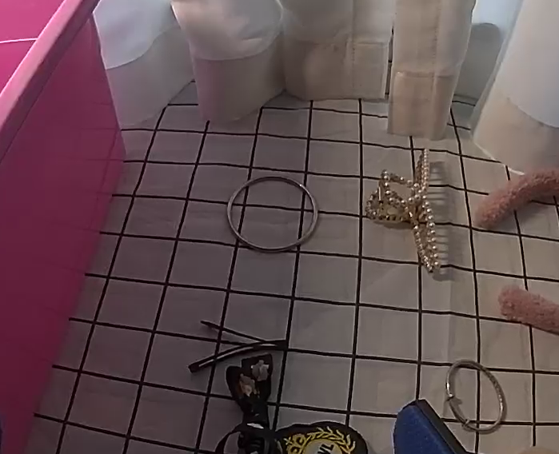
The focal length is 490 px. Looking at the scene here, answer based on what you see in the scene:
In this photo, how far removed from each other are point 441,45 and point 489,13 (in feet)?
0.32

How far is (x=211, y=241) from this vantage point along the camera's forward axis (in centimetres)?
37.9

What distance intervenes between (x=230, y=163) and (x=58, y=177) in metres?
0.17

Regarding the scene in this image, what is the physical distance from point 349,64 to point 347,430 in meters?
0.31

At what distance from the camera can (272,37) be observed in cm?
40.8

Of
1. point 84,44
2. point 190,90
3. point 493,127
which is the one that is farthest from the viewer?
point 190,90

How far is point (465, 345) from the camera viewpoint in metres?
0.33

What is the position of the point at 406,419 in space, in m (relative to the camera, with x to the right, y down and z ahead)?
(0.031, 0.044, 0.107)

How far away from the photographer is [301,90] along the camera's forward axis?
18.17 inches

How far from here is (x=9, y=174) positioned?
0.732 ft

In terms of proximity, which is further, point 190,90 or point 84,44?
point 190,90

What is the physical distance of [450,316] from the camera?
0.34 meters

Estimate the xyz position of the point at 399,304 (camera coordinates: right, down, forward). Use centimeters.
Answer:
(8.9, 5.5, 35.0)

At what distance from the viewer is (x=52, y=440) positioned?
0.29 meters

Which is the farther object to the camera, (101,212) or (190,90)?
(190,90)

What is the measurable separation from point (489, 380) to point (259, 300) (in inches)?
7.09

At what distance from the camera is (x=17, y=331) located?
257 mm

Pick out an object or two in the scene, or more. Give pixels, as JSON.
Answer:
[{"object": "silver bangle", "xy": [270, 215]}, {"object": "small ring bracelet", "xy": [477, 406]}]
